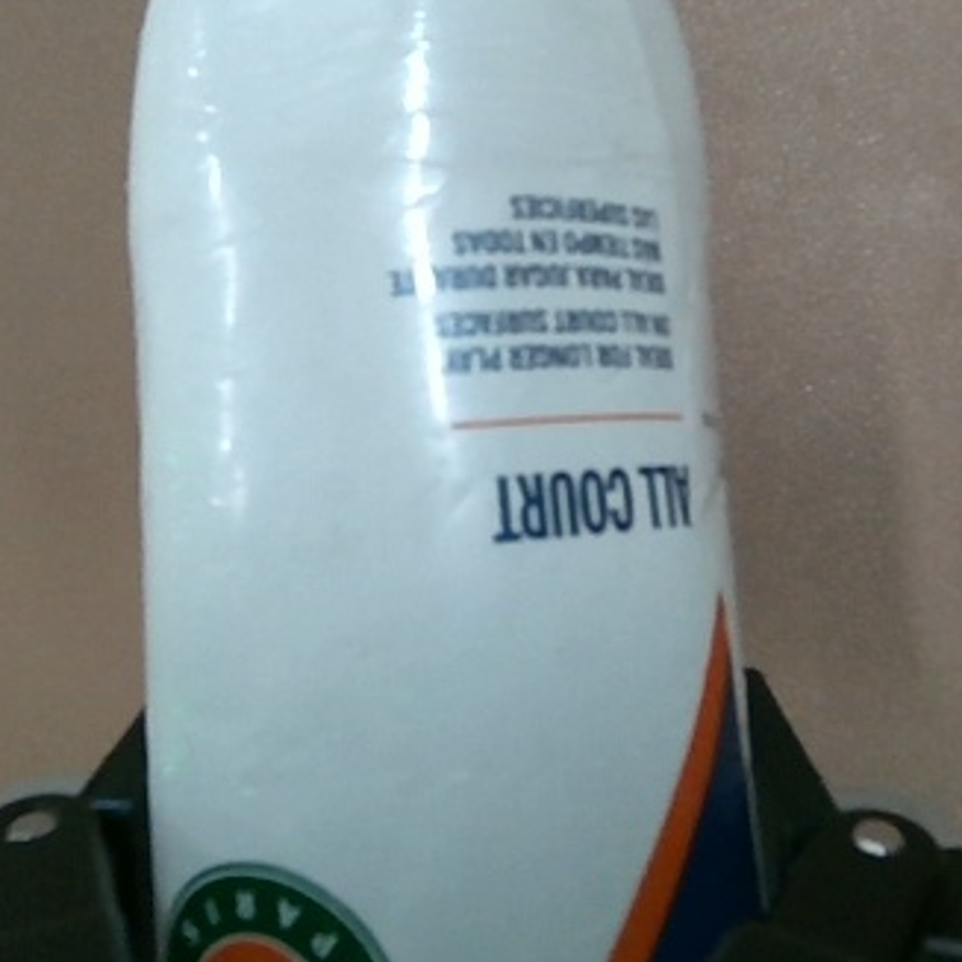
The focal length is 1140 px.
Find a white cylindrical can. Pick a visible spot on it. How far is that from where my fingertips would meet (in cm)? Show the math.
Where the fingertips would meet: pixel (473, 752), depth ≈ 16.4 cm
White cylindrical can: pixel (448, 736), depth ≈ 10.3 cm
Forward = object depth − fingertip depth = 10.3 − 16.4 = -6.1 cm
Right of the fingertips ≈ 0.2 cm
Down from the fingertips ≈ -2.5 cm
Total distance = √(forward² + right² + down²) = √((-6.1)² + 0.2² + (-2.5)²) = 6.6 cm
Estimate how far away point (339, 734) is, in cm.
10.4
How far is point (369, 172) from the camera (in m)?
0.111
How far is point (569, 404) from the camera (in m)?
0.110
